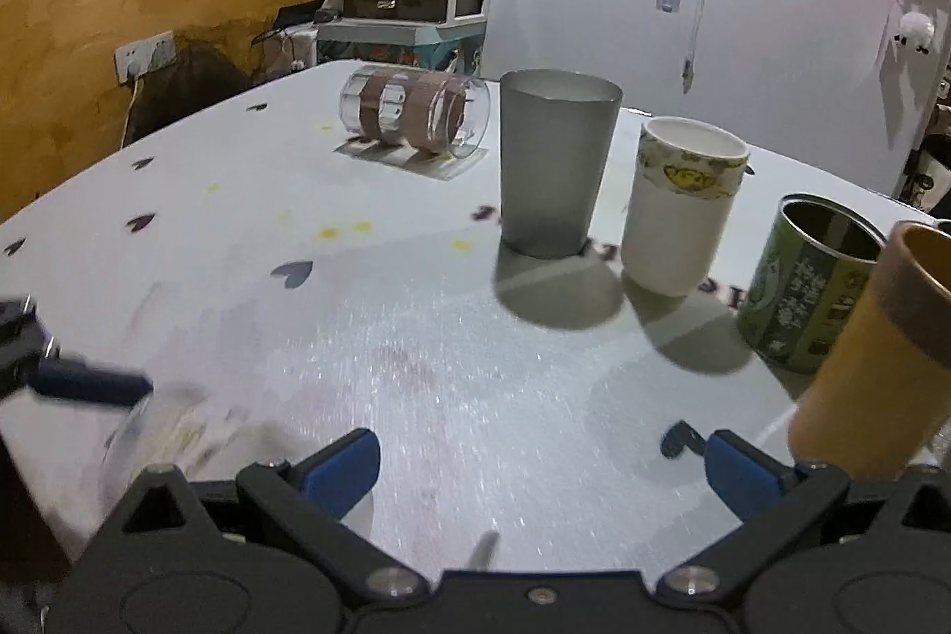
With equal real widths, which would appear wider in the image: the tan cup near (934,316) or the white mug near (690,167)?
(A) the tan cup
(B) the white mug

(A) the tan cup

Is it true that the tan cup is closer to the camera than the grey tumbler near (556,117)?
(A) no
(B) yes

(B) yes

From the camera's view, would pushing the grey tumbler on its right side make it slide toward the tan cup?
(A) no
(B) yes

(A) no

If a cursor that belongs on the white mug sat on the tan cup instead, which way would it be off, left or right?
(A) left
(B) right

(B) right

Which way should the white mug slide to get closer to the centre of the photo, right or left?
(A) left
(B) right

(A) left

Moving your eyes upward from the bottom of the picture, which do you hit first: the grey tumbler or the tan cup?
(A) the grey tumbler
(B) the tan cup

(B) the tan cup

